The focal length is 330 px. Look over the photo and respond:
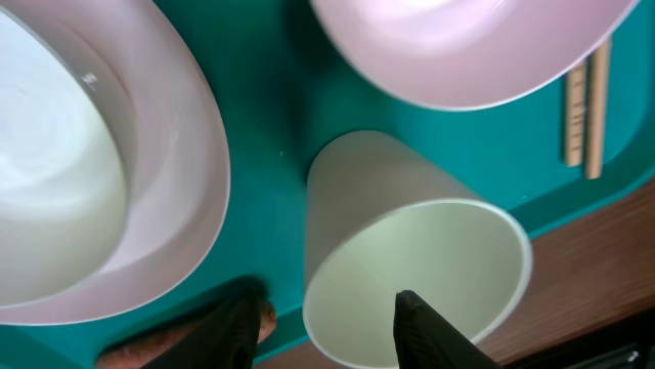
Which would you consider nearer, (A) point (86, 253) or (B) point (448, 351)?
(B) point (448, 351)

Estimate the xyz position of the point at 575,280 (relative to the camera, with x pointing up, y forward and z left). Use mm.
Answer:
(-75, 260, -195)

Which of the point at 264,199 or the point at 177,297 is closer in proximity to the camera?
the point at 264,199

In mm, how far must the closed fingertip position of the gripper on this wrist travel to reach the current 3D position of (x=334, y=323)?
29

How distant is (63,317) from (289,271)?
4.73 inches

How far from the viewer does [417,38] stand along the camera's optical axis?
138 mm

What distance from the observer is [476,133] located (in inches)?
7.04

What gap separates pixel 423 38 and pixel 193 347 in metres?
0.14

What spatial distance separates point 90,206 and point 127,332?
103 millimetres

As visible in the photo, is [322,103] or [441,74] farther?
[322,103]

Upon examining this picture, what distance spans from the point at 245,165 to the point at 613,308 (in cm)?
33.5

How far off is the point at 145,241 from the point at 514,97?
0.19 m

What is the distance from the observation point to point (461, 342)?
0.06m

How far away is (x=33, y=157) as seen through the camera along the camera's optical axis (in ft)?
0.48

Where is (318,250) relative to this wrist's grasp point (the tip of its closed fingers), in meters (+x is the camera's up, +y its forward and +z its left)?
(0.013, 0.011, 0.002)

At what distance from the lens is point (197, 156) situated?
154mm

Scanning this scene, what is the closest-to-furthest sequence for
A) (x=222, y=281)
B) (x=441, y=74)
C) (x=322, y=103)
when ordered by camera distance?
1. (x=441, y=74)
2. (x=322, y=103)
3. (x=222, y=281)

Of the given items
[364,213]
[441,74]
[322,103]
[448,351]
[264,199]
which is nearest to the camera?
[448,351]

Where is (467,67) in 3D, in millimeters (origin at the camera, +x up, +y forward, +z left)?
(49, 136, -57)

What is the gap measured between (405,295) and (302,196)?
102 mm

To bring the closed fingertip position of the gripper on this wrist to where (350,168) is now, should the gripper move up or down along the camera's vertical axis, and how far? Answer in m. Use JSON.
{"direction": "up", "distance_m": 0.040}

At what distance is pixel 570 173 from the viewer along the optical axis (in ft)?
0.66

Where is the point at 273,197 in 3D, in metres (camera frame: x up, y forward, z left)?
(-0.006, 0.179, 0.029)

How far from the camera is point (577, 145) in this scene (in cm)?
18.6

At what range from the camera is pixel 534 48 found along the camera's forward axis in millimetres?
128

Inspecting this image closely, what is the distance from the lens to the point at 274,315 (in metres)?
0.20

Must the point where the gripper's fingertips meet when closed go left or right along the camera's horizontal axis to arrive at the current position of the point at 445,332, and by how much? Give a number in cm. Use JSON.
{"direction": "right", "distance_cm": 2.5}
